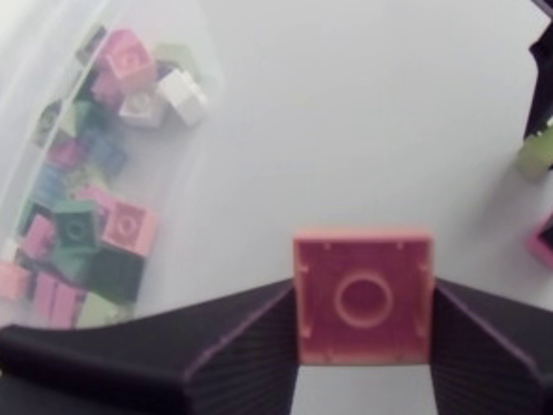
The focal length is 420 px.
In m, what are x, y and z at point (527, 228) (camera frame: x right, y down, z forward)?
(0.160, 0.016, 0.238)

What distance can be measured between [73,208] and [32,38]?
0.185 meters

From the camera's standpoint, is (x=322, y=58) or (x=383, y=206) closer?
(x=383, y=206)

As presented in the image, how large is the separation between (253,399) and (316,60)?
295mm

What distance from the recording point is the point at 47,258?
194mm

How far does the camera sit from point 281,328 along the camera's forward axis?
8.4 cm

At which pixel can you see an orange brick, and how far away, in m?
(365, 298), 0.092 m

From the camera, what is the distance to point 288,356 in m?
0.089

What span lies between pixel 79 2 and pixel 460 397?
188 mm

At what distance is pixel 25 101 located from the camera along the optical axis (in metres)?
0.144

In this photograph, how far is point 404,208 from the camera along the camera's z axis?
26.5 centimetres

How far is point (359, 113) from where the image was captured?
0.970 feet

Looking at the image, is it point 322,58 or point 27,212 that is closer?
point 27,212

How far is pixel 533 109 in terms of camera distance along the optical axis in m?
0.213

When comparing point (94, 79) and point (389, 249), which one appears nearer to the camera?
point (389, 249)

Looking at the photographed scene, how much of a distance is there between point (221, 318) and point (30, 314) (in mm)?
170

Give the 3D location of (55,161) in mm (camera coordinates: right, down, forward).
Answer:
(-106, -19, 180)

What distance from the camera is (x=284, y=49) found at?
0.332 meters
